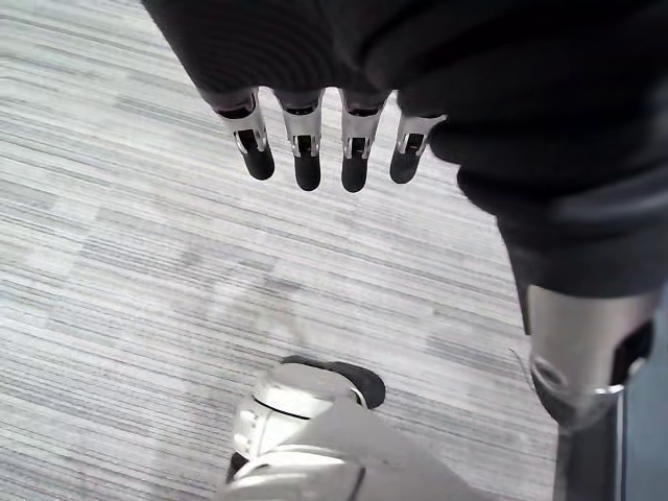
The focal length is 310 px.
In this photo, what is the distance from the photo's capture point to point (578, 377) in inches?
3.30

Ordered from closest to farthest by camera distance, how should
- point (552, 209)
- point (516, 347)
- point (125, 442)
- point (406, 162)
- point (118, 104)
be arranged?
point (552, 209), point (406, 162), point (125, 442), point (516, 347), point (118, 104)

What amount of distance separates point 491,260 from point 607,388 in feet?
2.037

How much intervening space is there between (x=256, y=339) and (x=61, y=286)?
362 mm

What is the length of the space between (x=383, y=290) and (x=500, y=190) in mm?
558

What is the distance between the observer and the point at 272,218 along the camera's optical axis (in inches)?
25.20

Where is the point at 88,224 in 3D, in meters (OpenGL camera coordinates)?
(-0.482, 0.067, -0.599)

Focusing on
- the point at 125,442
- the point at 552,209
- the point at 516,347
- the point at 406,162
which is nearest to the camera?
the point at 552,209

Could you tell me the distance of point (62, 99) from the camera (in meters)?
0.656

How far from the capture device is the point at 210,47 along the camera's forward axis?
7.5 centimetres

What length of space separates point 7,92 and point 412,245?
0.905 meters

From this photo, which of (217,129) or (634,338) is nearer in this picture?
(634,338)

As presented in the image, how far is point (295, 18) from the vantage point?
68 millimetres

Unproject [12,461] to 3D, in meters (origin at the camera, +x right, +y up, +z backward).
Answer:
(-0.533, -0.325, -0.495)

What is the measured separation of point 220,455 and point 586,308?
60.8 cm

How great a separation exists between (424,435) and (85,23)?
3.688 ft

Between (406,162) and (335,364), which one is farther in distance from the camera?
(335,364)

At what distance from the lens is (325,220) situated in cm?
64.9

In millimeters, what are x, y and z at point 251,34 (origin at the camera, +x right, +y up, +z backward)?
(-21, 50, -71)

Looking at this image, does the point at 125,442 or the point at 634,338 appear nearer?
the point at 634,338

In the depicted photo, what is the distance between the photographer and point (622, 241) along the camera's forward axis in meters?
0.061

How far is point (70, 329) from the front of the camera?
1.816ft

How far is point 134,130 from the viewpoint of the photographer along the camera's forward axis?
655 mm
